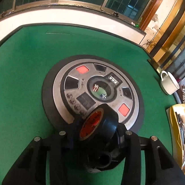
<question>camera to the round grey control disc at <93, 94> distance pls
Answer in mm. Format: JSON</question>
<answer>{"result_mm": 159}</answer>
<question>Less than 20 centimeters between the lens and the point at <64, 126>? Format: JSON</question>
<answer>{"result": true}</answer>
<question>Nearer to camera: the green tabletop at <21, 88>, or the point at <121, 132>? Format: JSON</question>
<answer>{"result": "point at <121, 132>"}</answer>
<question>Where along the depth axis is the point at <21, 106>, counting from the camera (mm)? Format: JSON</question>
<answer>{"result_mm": 106}</answer>
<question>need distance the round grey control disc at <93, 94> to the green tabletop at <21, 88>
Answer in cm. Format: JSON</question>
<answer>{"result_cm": 13.7}</answer>
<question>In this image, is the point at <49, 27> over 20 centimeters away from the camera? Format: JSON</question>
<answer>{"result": true}</answer>
